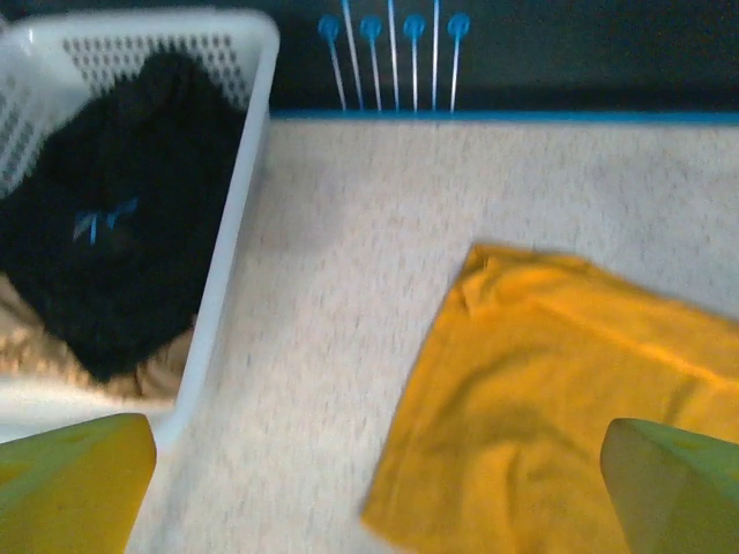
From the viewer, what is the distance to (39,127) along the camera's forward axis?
41.9 cm

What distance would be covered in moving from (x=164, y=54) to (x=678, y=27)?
0.426 meters

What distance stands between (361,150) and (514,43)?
161 millimetres

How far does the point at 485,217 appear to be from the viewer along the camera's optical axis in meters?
0.394

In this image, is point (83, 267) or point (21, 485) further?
point (83, 267)

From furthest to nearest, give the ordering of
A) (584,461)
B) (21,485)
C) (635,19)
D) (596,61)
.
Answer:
(596,61) → (635,19) → (584,461) → (21,485)

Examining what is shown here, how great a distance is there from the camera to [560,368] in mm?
338

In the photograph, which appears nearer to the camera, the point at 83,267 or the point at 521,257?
the point at 83,267

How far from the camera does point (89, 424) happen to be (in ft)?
0.278

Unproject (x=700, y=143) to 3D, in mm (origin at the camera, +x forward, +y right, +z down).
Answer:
(396, 295, -118)

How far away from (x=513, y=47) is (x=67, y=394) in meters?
0.443

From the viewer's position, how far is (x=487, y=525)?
306mm

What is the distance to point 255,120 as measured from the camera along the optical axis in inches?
12.91

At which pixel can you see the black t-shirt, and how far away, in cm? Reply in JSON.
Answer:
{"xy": [117, 230], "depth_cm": 32.7}

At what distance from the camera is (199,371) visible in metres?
0.264

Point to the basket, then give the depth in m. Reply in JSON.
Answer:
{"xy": [237, 219], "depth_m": 0.299}

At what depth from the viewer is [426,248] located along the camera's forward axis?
1.276 ft

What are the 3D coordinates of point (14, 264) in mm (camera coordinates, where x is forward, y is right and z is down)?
(339, -271, -9)

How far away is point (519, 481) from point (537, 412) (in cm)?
5.0
